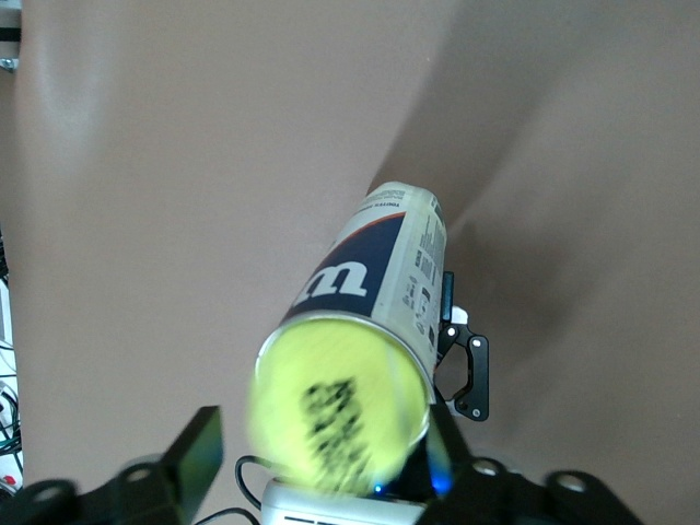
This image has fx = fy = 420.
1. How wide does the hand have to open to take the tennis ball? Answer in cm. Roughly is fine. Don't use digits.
Six centimetres
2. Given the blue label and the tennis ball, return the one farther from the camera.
The blue label
